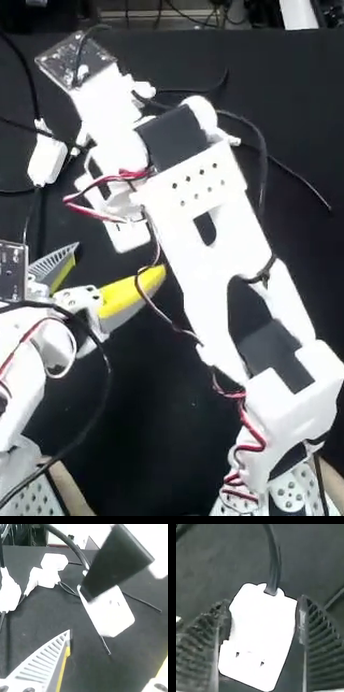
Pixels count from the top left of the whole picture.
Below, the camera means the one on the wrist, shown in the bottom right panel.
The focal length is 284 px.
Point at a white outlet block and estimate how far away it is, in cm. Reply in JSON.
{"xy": [257, 638], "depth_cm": 13.1}
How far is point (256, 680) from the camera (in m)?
0.135
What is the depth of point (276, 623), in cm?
13.2
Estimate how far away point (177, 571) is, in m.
0.258
